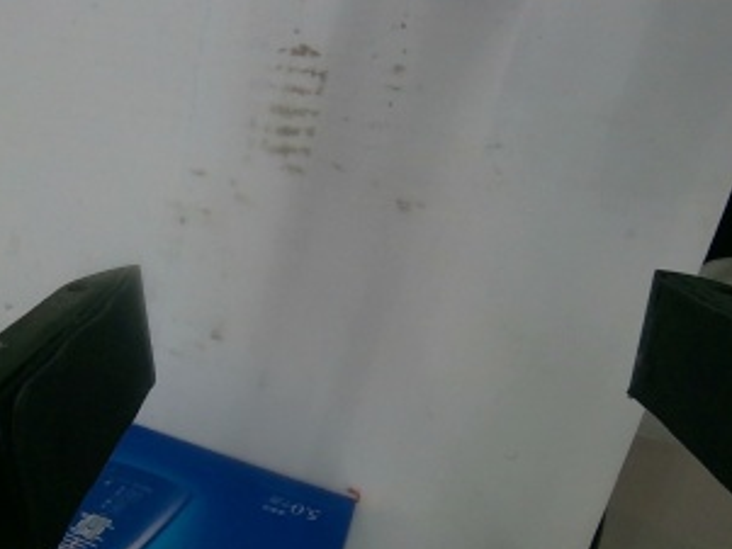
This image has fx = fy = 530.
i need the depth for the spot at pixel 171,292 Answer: Maybe 0.332 meters.
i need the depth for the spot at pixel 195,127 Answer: Maybe 0.311 meters.
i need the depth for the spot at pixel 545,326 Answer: Maybe 0.305 meters.
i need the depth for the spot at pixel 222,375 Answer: Maybe 0.337 meters.
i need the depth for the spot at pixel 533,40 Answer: Maybe 0.279 meters.
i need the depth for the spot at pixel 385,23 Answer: Maybe 0.287 meters.
